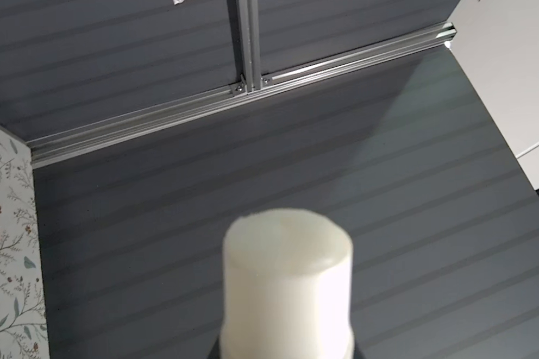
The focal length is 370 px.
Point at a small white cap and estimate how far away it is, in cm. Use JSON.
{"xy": [284, 248], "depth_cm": 6.5}
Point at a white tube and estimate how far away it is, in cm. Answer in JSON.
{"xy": [288, 341], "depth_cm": 6.2}
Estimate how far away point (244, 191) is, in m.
0.728
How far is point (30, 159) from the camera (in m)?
0.687
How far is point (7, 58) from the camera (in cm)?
53.7
